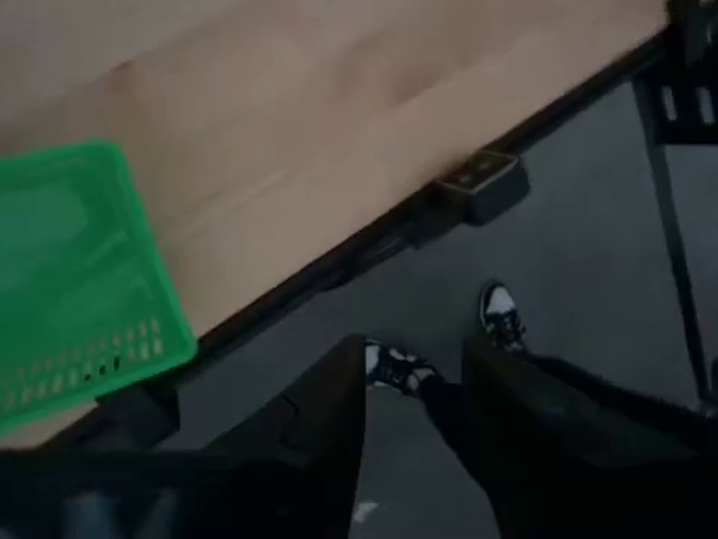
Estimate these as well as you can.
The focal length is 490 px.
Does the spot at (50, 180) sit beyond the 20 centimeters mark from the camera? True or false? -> true
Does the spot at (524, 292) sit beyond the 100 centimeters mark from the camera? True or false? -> true
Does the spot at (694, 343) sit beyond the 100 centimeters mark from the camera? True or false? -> true
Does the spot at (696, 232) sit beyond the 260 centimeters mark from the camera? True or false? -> false
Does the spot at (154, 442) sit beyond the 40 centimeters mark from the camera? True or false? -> false
